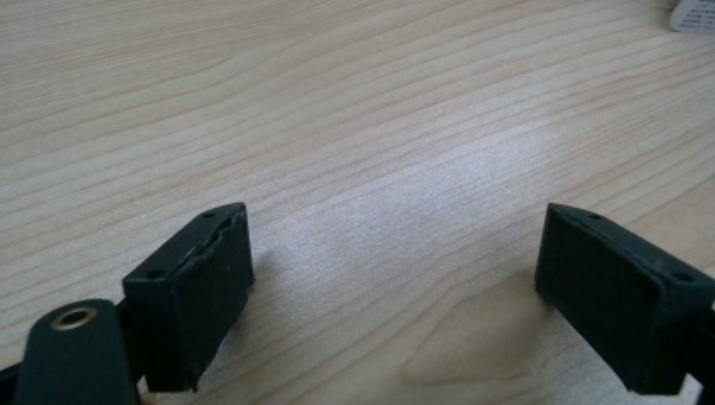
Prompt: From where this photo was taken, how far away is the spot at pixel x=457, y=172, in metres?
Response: roughly 0.119 metres

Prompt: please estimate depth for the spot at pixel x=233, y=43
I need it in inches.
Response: roughly 5.9 inches

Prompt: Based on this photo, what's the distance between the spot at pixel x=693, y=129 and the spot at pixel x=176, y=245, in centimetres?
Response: roughly 16.6 centimetres

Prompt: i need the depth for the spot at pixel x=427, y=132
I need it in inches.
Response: roughly 5.0 inches

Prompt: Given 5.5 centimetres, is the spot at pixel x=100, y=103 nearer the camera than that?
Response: no

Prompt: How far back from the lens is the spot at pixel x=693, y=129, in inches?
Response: roughly 5.0 inches

